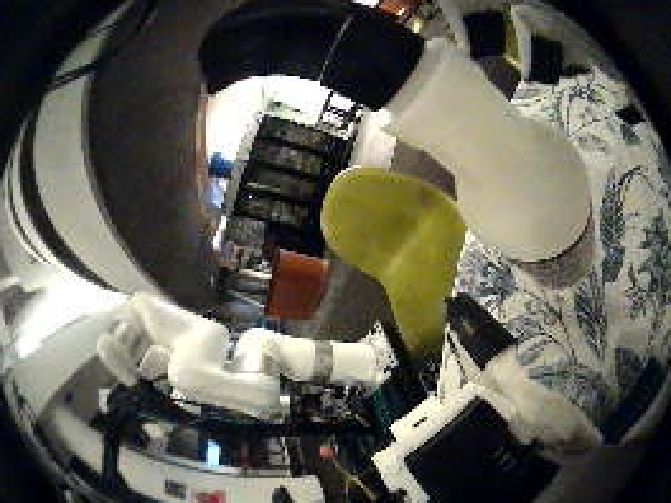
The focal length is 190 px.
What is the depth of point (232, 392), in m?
0.257
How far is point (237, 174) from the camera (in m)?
2.773
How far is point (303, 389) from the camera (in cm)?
56.6
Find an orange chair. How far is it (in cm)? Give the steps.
Pixel: (301, 285)
Opposite edges: (290, 318), (303, 256)
Apparent size = √((303 - 290)² + (318 - 256)²) = 63 px
Real size ≈ 98.8 cm
Depth = focal length × real size / apparent size = 190 × 98.8 / 63 = 298.0 cm
